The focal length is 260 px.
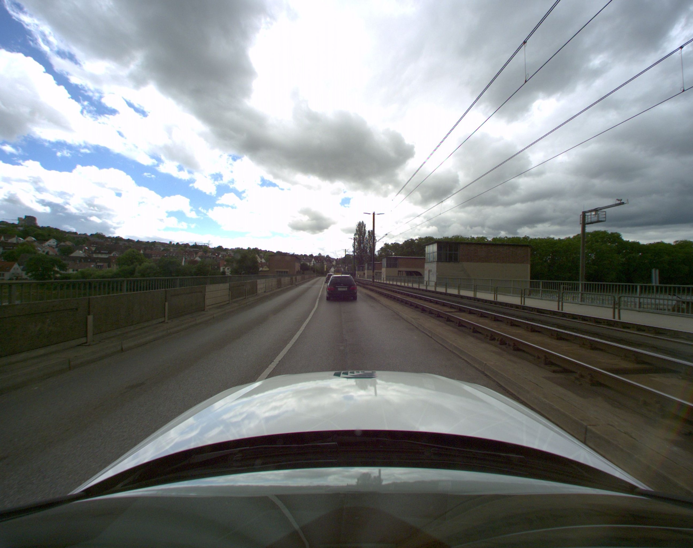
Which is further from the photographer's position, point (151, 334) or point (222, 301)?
point (222, 301)

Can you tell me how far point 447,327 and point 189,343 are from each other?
6.46 metres

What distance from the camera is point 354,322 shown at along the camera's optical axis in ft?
26.4

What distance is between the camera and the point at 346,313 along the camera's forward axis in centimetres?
989

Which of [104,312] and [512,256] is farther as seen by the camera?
[512,256]

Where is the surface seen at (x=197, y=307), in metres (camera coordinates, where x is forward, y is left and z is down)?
(8.82, 5.24, 1.17)

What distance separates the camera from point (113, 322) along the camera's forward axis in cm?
555

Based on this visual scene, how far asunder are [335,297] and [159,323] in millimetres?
8118

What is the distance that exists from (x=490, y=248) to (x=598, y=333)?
2940cm

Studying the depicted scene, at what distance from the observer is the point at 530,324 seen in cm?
667

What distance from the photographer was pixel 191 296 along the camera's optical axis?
8.48 m

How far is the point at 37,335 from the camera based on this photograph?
4206mm

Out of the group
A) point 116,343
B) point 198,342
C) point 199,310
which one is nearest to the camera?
point 116,343

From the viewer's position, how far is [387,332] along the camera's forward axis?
22.4ft

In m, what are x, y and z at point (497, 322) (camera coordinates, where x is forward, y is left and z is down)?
(7.71, -4.34, 1.47)

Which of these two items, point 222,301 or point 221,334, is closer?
point 221,334

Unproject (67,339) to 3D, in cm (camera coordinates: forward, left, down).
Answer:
(464, 507, 119)

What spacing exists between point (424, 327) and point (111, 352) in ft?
21.8

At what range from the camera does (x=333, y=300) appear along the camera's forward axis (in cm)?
1495

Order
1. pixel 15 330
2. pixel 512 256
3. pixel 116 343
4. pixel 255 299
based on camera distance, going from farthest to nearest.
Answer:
pixel 512 256
pixel 255 299
pixel 116 343
pixel 15 330

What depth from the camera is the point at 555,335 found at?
5709mm

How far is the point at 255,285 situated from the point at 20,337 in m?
11.3

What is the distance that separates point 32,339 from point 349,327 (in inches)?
239
